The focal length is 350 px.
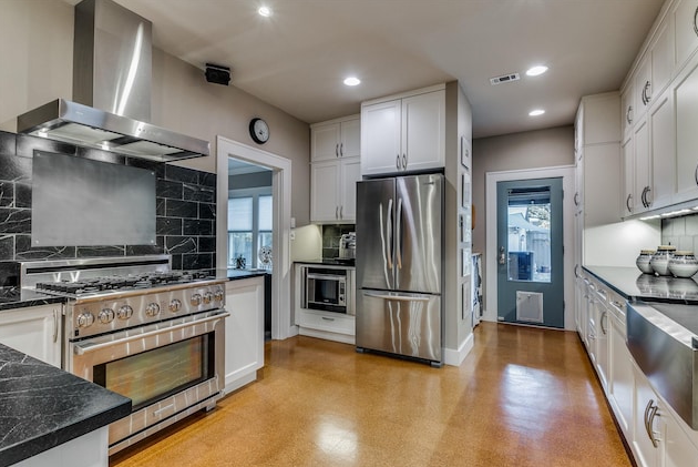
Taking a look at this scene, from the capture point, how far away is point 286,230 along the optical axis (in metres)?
4.17

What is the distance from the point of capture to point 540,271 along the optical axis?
4.70m

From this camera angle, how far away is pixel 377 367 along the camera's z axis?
3253mm

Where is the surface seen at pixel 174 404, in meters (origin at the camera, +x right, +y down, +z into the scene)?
(-1.04, 1.02, 2.10)

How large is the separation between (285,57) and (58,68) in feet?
5.08

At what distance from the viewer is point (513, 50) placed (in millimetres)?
2795

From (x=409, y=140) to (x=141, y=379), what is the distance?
9.76 ft

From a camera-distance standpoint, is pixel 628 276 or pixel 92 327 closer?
pixel 92 327

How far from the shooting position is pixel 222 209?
3276 mm

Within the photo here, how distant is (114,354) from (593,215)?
163 inches

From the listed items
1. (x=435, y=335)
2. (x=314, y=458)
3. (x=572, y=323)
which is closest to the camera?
(x=314, y=458)

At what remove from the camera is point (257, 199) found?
6.08 metres

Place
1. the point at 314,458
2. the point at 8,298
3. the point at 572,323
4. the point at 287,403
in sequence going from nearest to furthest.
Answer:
the point at 8,298
the point at 314,458
the point at 287,403
the point at 572,323

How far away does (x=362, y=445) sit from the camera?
203 cm

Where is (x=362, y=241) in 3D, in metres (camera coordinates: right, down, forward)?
(0.14, 0.08, 3.65)

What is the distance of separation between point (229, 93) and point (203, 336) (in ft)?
7.58

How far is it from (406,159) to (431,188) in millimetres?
486

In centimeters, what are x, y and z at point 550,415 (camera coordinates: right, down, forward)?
(137, 124, 237)

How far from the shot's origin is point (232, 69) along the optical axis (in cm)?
313

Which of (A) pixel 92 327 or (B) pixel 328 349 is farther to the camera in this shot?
(B) pixel 328 349

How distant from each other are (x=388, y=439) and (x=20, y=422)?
193 centimetres

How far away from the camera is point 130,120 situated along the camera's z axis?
6.75 feet

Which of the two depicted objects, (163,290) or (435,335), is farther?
(435,335)
